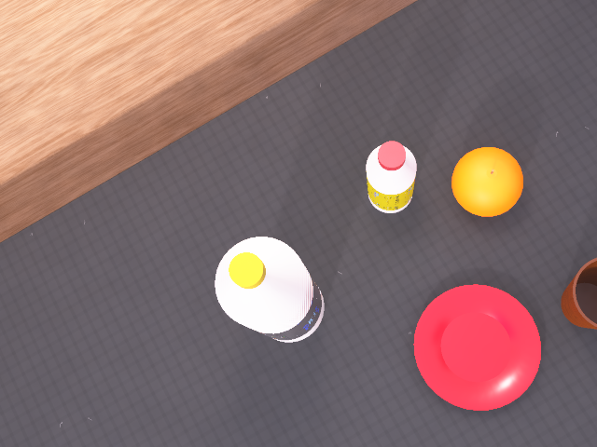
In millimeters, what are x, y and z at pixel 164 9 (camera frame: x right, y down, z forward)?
(-168, -268, 951)

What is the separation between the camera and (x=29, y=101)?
0.974 metres

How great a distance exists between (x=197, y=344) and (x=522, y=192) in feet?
1.478

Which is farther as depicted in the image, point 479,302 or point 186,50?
point 186,50

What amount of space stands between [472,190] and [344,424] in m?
0.318

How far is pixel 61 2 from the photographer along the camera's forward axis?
33.00 inches

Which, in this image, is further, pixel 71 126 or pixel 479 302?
pixel 71 126

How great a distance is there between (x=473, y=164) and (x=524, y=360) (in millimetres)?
240

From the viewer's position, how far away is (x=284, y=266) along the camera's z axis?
697mm

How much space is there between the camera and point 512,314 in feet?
2.982

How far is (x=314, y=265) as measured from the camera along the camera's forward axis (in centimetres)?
95.9

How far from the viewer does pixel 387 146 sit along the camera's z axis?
81.6cm

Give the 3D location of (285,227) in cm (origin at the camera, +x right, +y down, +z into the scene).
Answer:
(-1.6, 0.5, 97.3)

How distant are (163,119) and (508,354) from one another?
0.645m

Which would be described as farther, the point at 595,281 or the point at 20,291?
the point at 20,291

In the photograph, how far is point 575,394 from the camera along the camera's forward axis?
893 mm

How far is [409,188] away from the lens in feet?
2.889
